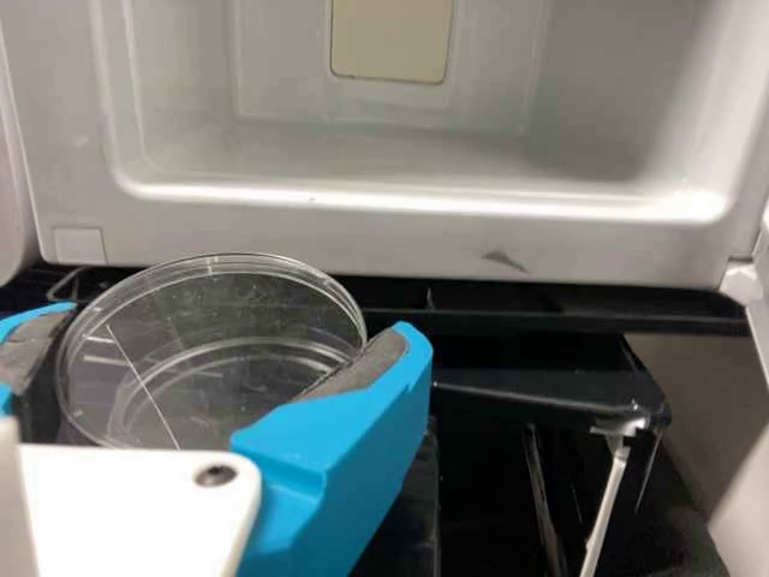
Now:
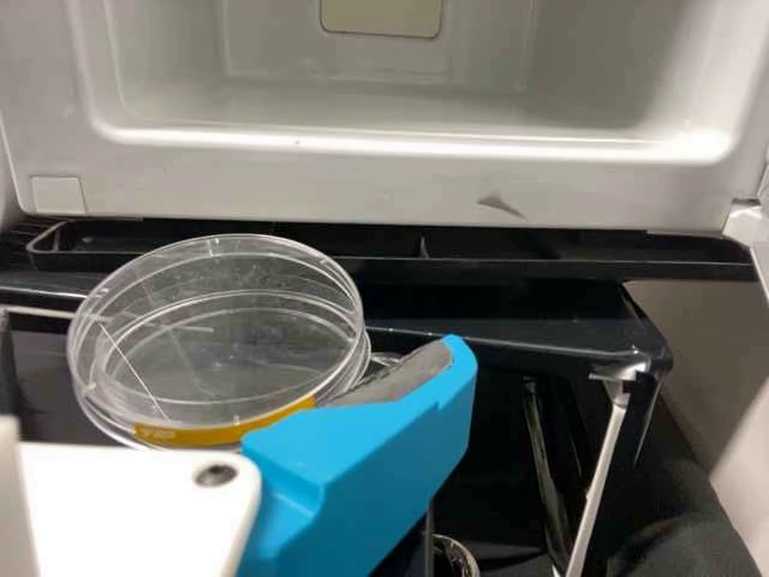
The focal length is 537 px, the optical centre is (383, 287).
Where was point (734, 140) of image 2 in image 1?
[729, 202]
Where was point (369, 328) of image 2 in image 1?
hidden
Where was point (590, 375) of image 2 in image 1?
[592, 429]
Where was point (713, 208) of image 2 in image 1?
[710, 264]
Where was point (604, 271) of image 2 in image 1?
[605, 325]
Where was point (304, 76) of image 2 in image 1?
[313, 118]
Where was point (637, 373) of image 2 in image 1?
[637, 429]
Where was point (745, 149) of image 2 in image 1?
[741, 211]
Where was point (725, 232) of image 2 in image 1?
[721, 289]
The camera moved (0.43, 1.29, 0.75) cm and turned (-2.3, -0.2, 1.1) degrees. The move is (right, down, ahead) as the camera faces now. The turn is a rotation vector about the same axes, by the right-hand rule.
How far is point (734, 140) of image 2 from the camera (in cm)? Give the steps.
Match in image 1: (729, 202)
Lens distortion: small
Without the rotation = (729, 202) rotated by (2.3, 0.2, -1.1) degrees = (732, 173)
Parallax in y = 173 − 140 = 33 px
Pixels from centre = 173 − 287 = -114 px
Depth = (focal length × move down − pixels from centre × move ahead) ÷ parallax = (537 × 1.29 − (-114) × 0.75) ÷ 33 = (692.73 − (-85.5)) ÷ 33 = 778.23 ÷ 33 = 23.6 cm
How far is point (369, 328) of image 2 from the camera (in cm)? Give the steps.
Match in image 1: hidden, so can't triangulate
Depth by eye ≈ 24.1 cm
